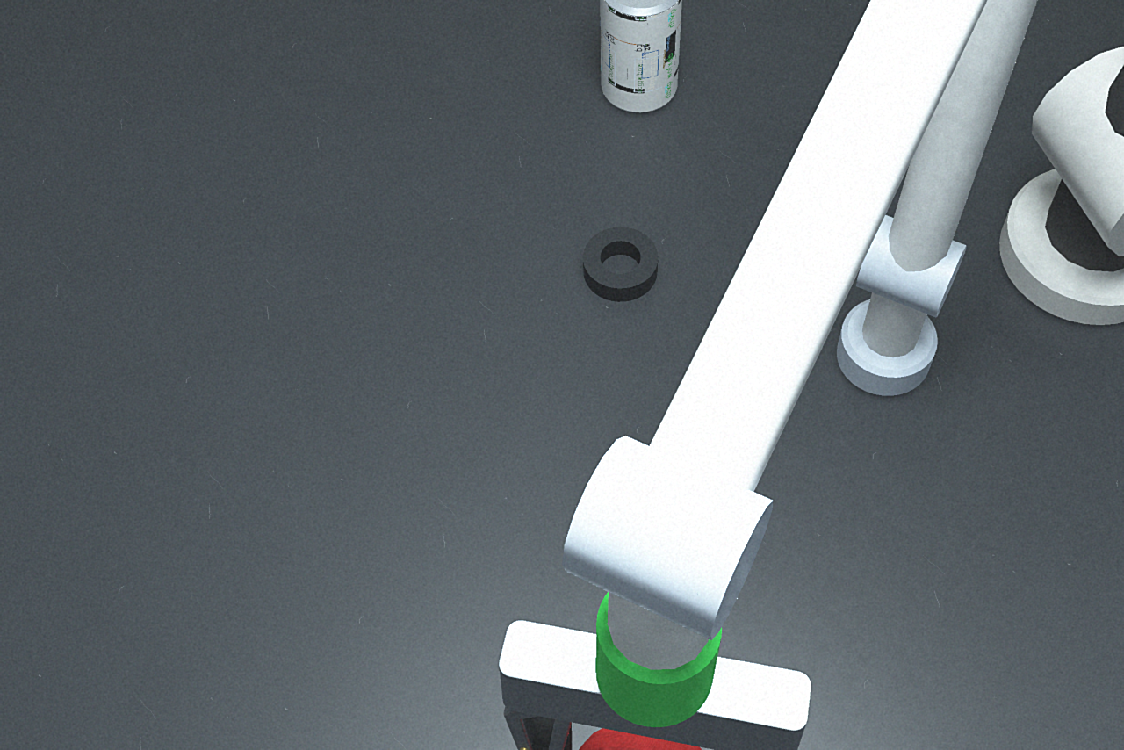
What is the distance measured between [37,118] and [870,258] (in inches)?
28.92

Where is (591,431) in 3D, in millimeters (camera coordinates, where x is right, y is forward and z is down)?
(22, 1082, 42)

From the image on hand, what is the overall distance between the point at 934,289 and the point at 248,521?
51.3 cm

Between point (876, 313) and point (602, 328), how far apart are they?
0.706 feet

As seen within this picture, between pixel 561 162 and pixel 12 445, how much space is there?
49.0cm

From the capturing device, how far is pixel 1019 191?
1145 millimetres

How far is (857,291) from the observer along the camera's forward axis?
113.9 centimetres

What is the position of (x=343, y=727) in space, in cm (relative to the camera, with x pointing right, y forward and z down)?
(-14.7, 97.2, 23.7)

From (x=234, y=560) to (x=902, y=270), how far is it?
512 mm

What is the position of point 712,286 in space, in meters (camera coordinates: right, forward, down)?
(0.119, 1.146, -0.070)

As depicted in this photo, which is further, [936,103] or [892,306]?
[892,306]

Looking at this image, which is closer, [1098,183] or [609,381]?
[1098,183]

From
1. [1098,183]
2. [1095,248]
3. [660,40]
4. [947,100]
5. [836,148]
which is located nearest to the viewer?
[836,148]

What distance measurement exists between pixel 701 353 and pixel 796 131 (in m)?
0.737

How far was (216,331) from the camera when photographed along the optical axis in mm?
1138

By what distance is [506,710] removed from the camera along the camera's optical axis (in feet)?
2.200

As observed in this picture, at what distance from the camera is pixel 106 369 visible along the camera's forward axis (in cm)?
112.3

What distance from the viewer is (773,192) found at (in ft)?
3.910

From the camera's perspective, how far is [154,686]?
0.991 metres

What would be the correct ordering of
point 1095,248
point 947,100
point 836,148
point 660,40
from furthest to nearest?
point 660,40, point 1095,248, point 947,100, point 836,148

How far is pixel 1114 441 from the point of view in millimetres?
1065

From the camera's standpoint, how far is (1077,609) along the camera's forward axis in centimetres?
99.9
